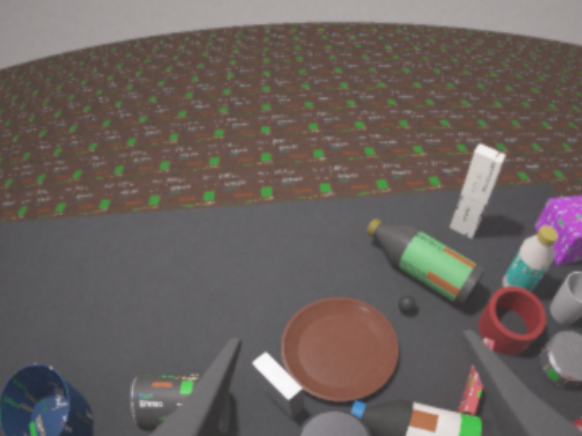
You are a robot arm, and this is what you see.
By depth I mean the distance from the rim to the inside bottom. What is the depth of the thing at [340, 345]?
0.5 in
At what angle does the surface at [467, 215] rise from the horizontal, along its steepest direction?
90°
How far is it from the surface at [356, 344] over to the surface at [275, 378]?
6.0 in
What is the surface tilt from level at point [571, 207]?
0°
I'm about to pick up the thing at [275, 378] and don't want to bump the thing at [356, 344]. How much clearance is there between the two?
0.5 in
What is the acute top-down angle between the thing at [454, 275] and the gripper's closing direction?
41°
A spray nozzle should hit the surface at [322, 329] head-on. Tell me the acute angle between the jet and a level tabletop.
90°
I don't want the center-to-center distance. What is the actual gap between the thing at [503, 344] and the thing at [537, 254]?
0.8 in
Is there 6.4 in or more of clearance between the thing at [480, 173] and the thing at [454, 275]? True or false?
false
